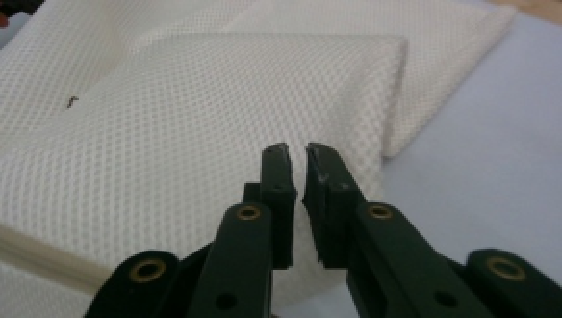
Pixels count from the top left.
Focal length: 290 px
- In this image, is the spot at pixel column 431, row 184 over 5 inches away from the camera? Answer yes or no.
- yes
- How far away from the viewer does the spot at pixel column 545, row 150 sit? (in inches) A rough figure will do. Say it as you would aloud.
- seven inches
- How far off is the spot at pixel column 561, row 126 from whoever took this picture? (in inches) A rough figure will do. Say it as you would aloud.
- seven inches
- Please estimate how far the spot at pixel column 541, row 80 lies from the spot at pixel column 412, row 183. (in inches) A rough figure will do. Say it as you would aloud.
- five inches
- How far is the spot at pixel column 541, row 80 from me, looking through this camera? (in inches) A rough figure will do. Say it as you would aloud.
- eight inches
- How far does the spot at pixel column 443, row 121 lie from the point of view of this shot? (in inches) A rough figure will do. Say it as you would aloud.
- eight inches
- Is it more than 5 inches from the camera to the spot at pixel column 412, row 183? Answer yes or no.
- yes
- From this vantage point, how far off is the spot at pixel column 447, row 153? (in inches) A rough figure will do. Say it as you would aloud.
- seven inches
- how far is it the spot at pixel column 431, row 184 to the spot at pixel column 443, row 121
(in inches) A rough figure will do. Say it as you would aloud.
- two inches
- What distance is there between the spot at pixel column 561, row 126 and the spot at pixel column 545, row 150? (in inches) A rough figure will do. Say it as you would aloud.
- one inch
